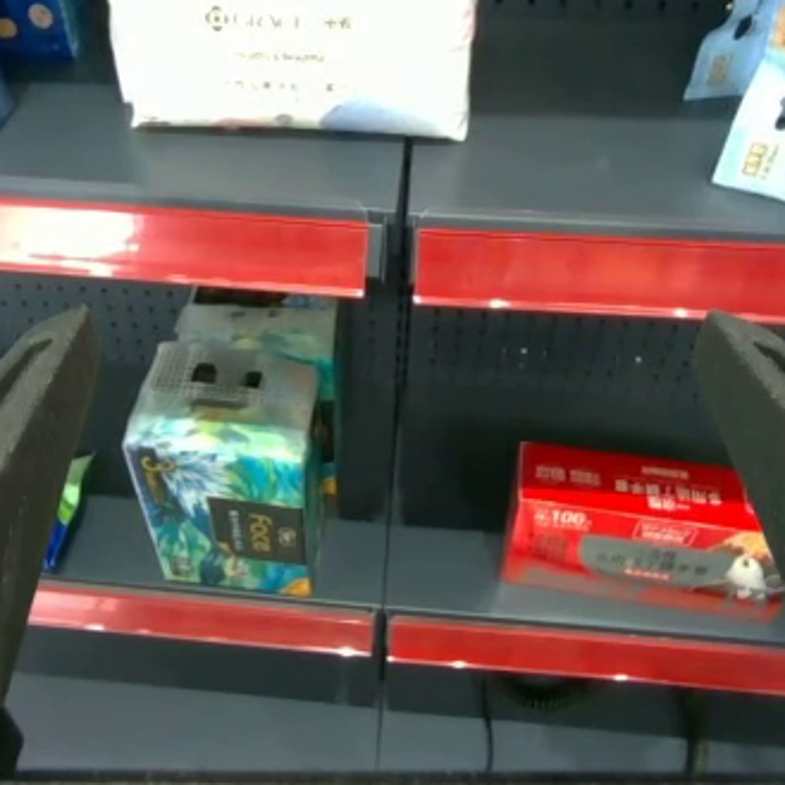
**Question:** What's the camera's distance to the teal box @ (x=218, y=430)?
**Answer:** 56.8 cm

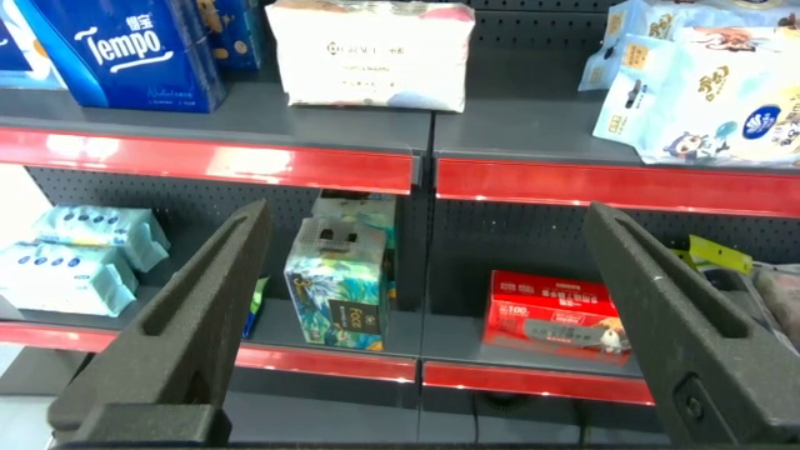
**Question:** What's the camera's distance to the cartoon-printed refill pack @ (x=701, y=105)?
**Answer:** 35.8 cm

